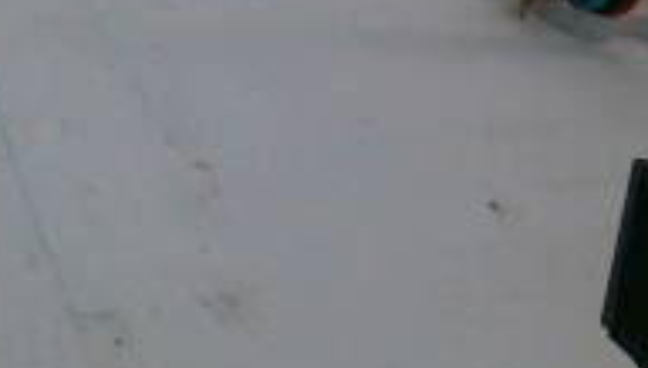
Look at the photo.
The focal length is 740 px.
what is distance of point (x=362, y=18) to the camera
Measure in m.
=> 0.37 meters.
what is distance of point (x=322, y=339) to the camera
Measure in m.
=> 0.21 meters.
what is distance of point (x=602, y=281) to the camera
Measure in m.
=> 0.29 meters.
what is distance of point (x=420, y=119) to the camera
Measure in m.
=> 0.32 meters.
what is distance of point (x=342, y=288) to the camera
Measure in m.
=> 0.23 meters.
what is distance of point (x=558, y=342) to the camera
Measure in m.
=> 0.25 meters.
